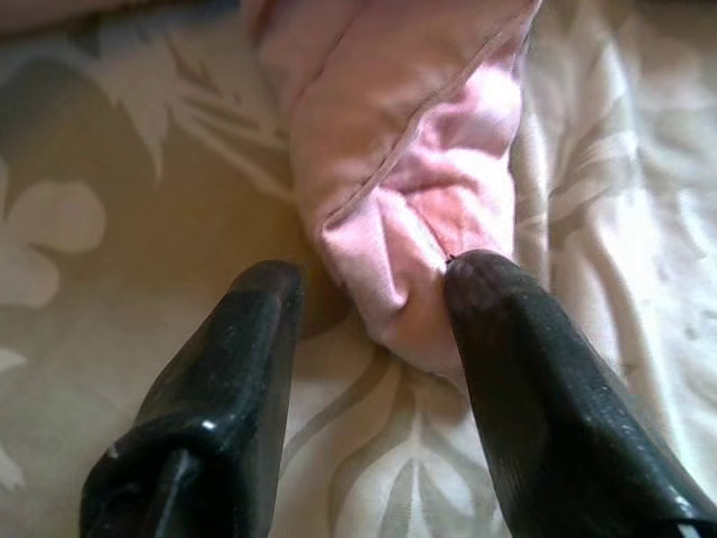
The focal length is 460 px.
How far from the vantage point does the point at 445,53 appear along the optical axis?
8.8cm

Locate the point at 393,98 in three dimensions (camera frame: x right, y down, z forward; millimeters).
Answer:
(9, -36, 96)

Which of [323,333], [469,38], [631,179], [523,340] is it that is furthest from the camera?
[631,179]

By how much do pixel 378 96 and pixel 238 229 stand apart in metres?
0.05

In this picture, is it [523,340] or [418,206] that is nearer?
[523,340]

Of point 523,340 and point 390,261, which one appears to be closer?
point 523,340

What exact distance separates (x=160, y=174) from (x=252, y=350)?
0.07 meters

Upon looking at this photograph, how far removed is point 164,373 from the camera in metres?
0.06

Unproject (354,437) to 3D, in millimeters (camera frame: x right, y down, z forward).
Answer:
(0, 41, 106)

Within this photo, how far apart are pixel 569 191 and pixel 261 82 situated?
94mm

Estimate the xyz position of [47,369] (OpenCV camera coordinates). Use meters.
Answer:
(-0.070, 0.024, 0.102)

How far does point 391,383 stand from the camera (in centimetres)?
10.8

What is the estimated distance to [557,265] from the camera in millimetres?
124

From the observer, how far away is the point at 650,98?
15.0cm

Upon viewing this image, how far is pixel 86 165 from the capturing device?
11.5cm

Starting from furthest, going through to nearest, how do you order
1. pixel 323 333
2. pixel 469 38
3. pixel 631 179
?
pixel 631 179
pixel 323 333
pixel 469 38

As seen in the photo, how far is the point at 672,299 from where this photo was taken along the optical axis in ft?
0.41

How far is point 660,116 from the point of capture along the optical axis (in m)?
0.15

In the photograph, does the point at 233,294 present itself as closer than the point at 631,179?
Yes

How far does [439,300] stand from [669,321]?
0.235 feet

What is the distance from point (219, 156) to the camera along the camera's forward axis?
0.12 meters

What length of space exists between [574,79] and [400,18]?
8.4 cm

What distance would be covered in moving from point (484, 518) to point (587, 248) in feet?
0.25
